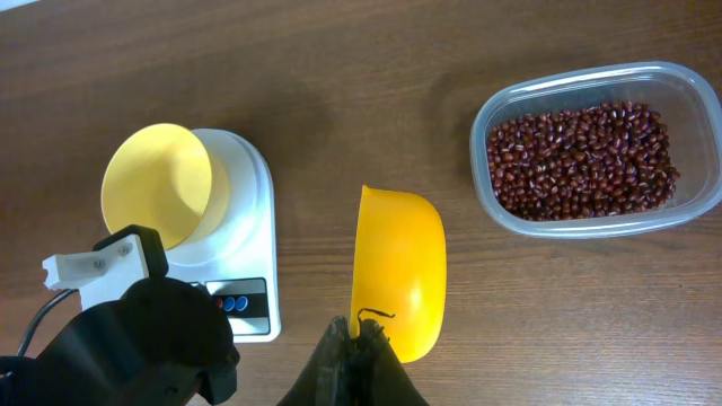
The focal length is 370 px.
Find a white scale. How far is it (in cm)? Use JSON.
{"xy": [227, 263], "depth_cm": 36.5}
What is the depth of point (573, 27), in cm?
34.9
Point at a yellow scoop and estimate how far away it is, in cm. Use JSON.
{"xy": [399, 263], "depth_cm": 11.1}
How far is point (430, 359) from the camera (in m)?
0.328
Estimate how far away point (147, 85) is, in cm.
46.1
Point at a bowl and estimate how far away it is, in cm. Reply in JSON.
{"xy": [658, 84], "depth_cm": 26.4}
